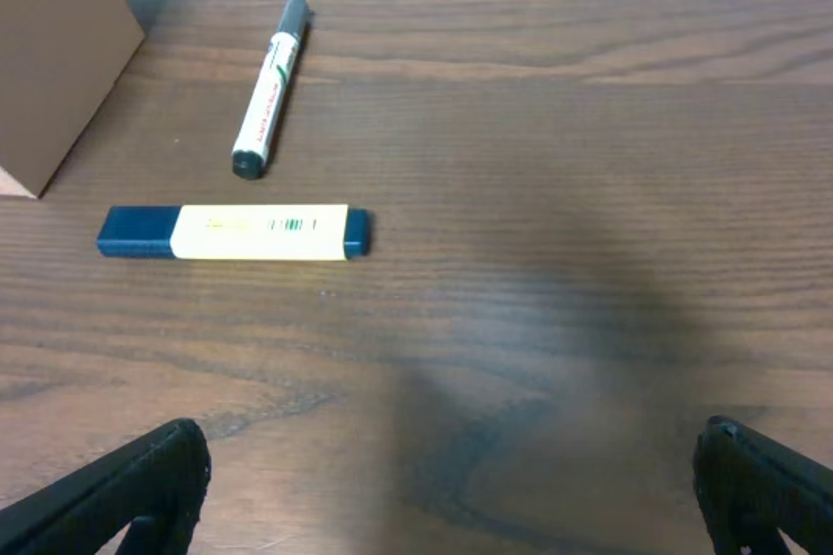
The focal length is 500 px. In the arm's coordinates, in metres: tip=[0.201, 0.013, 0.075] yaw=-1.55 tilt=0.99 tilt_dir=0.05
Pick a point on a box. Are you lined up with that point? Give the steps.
Box: at (45, 48)
Spot straight below the gripper: (458, 515)
Error right in the picture ≈ -0.203 m
Error up in the picture ≈ 0.203 m
Picture right, in the arm's axes = (cos(yaw), sin(yaw)) = (cos(-1.55), sin(-1.55)) = (0.021, -1.000)
Picture up, in the arm's axes = (-sin(yaw), cos(yaw)) = (1.000, 0.021)
Move = error right * picture right + error up * picture up = -0.203 * (0.021, -1.000) + 0.203 * (1.000, 0.021) = (0.199, 0.207) m
Goal = tip + move = (0.201, 0.013) + (0.199, 0.207) = (0.400, 0.220) m
Length of the move = sqrt(0.199^2 + 0.207^2) = 0.287 m
Lined up (within 0.02 m)? 0.287 >= 0.02, so no
